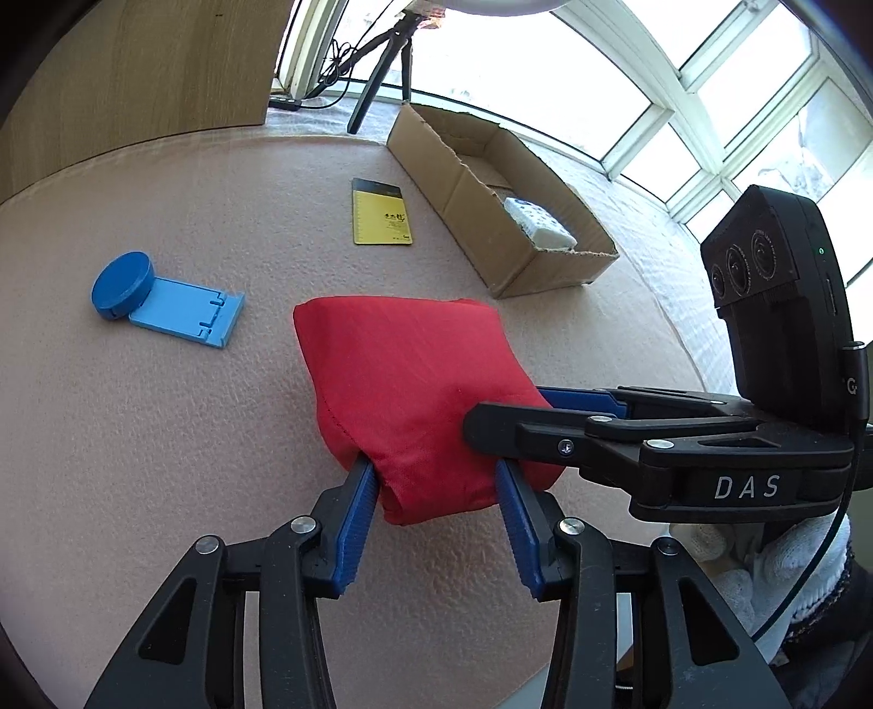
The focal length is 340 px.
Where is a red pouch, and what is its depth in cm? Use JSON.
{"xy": [398, 370], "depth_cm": 12.2}
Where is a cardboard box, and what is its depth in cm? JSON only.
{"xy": [456, 178], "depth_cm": 29.0}
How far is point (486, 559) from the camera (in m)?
0.19
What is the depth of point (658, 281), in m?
0.59
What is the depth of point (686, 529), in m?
0.10
